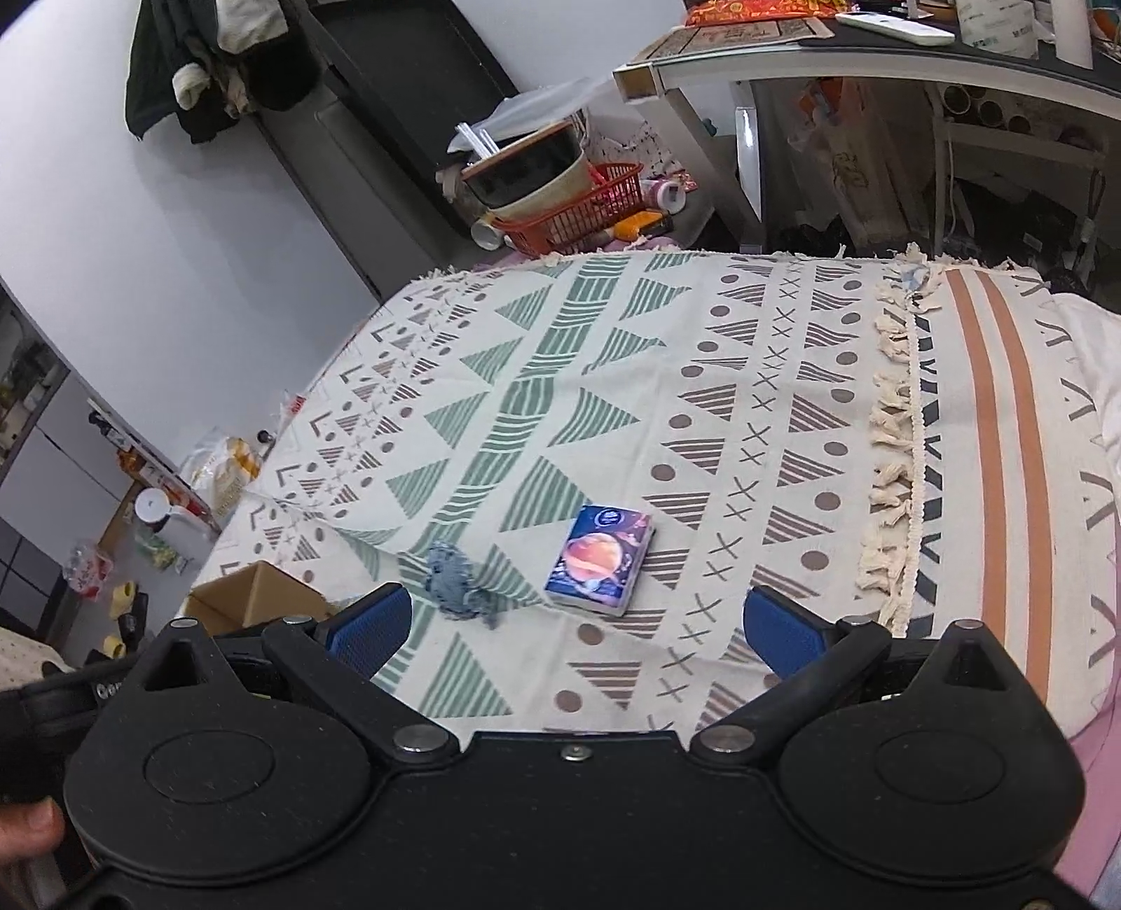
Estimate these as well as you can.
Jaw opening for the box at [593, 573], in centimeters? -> About 5.1cm
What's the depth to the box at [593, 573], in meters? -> About 0.318m
